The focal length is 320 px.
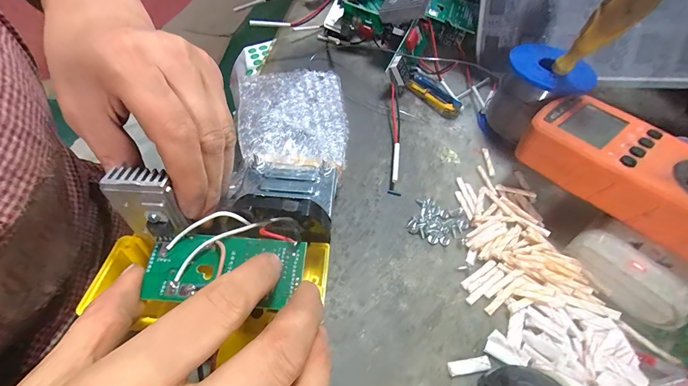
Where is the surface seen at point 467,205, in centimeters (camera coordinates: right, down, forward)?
(9.3, 0.9, 23.6)

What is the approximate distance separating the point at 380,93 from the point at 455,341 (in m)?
0.229

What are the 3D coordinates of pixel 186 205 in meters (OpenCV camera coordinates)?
(-0.077, 0.006, 0.155)

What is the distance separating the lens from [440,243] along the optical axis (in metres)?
0.217

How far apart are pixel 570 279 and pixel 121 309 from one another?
24.5 cm

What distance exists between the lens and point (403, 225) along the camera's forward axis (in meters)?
0.223

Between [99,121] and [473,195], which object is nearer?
[99,121]

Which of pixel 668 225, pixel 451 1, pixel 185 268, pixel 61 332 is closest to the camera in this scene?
pixel 185 268

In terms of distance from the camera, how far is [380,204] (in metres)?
0.234

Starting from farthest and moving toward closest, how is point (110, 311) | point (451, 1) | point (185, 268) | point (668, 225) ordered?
point (451, 1), point (668, 225), point (185, 268), point (110, 311)

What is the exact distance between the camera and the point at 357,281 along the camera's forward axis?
0.641 feet

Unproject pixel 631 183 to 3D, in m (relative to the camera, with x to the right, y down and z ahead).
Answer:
(0.169, -0.005, 0.185)

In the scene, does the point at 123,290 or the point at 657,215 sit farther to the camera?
the point at 657,215

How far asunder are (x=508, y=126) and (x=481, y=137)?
0.024 m

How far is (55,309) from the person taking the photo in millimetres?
241

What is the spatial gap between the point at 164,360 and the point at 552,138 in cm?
23.9

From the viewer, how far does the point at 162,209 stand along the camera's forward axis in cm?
15.0

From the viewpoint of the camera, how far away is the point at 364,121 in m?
0.291

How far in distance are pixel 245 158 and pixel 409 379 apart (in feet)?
0.543

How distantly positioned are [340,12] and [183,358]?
36.5cm

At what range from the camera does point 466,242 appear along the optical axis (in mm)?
216

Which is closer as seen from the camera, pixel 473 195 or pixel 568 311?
pixel 568 311

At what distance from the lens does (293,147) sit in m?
0.221
